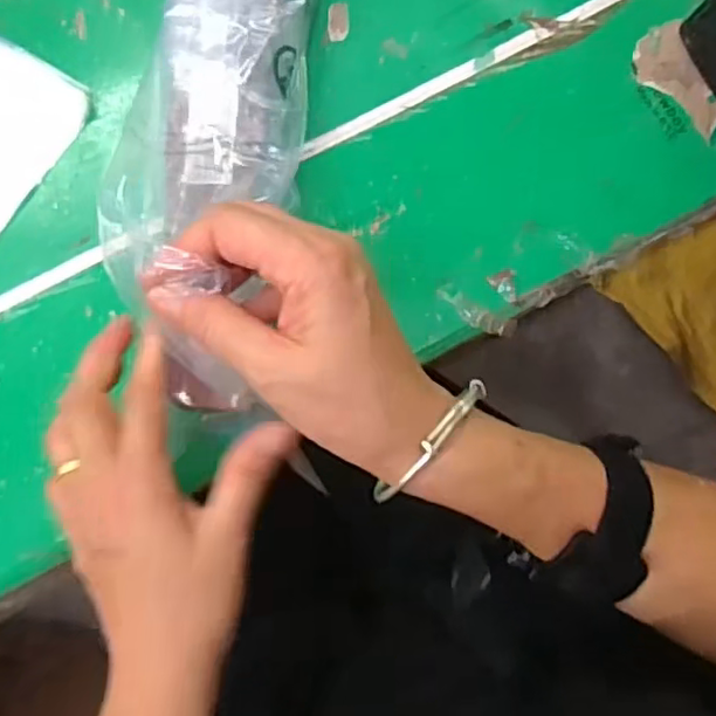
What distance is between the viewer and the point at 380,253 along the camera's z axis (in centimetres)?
43.8

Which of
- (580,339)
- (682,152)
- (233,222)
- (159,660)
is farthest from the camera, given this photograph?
(580,339)

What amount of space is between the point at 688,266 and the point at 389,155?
537 mm

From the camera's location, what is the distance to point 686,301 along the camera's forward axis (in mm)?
842

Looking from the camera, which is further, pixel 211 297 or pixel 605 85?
pixel 605 85

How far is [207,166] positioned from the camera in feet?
1.296

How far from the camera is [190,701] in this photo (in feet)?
1.032

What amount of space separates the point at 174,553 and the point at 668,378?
2.834 feet

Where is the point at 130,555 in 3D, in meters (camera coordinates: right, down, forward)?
(-0.099, 0.085, 0.326)

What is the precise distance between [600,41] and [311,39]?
190 mm

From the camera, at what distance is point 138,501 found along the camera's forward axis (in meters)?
0.327

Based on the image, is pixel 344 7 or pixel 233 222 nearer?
pixel 233 222

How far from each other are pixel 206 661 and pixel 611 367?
0.843 m

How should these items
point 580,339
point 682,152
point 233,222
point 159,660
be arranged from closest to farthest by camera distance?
1. point 233,222
2. point 159,660
3. point 682,152
4. point 580,339

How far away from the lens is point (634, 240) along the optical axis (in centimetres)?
42.4

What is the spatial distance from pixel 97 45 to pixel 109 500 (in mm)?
303

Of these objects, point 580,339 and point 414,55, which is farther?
point 580,339

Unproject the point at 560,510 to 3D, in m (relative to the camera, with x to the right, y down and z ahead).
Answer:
(0.082, 0.061, 0.288)

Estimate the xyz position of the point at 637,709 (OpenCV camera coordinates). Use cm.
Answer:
(12.3, 15.3, 31.9)

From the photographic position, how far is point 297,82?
1.364 feet

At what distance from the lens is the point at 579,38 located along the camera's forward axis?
0.439 metres

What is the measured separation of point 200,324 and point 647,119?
0.321 m

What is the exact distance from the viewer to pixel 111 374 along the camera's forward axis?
1.183ft
